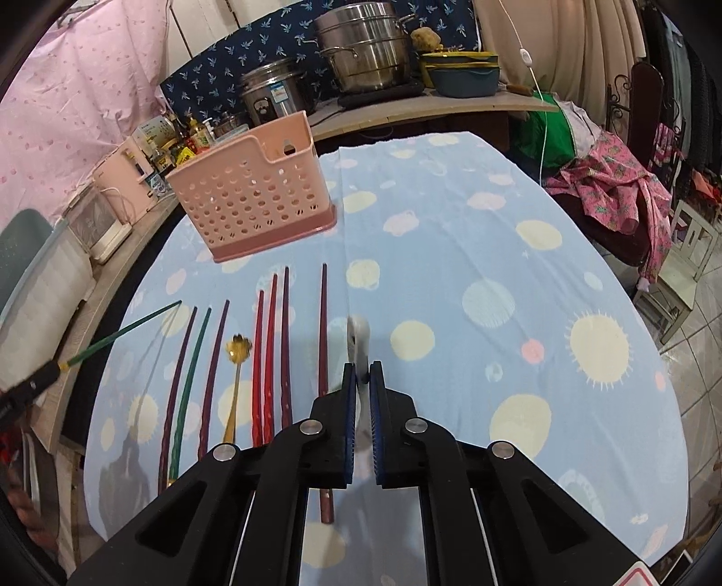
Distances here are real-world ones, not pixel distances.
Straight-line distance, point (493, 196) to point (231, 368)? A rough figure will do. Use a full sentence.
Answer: The real-world distance between point (493, 196) and point (231, 368) is approximately 354 mm.
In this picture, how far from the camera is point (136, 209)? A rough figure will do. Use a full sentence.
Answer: Seen from the camera, point (136, 209) lies at a depth of 602 mm.
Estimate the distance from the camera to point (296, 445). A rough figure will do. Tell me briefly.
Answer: Point (296, 445) is at a depth of 64 mm.
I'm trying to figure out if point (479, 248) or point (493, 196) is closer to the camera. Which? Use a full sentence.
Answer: Between point (479, 248) and point (493, 196), the one closer to the camera is point (479, 248).
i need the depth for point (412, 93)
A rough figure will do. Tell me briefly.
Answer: By my estimate, point (412, 93) is 682 mm from the camera.
